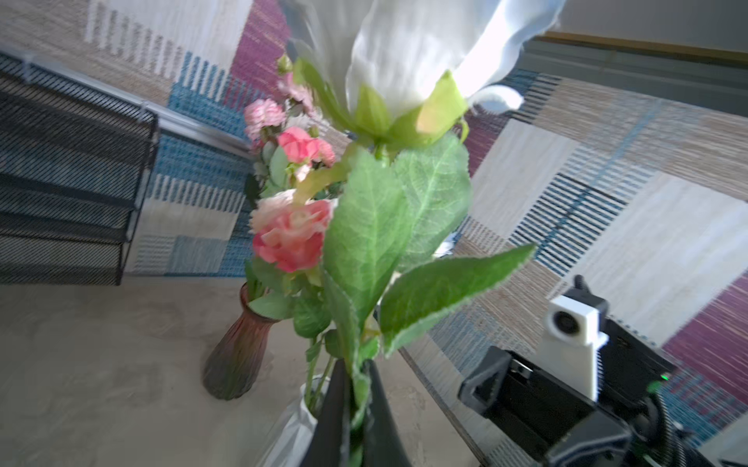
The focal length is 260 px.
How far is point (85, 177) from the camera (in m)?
0.50
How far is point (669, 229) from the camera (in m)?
0.56
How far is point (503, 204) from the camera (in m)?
0.80
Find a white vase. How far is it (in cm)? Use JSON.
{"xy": [289, 438], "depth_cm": 33.8}
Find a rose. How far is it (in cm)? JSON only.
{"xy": [289, 227], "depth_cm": 21.8}
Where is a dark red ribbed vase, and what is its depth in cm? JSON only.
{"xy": [235, 360], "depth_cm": 48.7}
